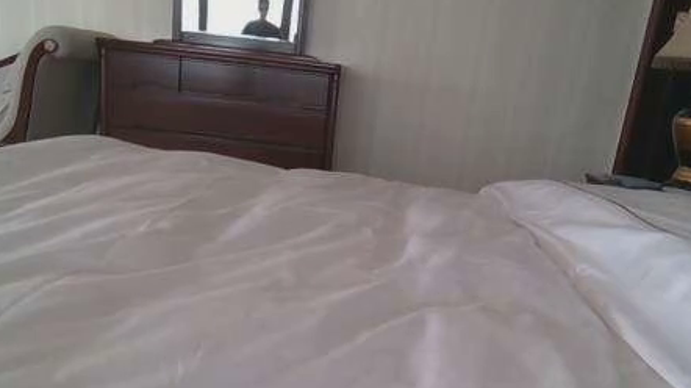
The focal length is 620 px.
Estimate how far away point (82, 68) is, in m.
2.890
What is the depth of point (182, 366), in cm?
51.1
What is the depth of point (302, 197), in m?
1.131
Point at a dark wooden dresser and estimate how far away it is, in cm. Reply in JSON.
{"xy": [260, 107], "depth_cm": 291.8}
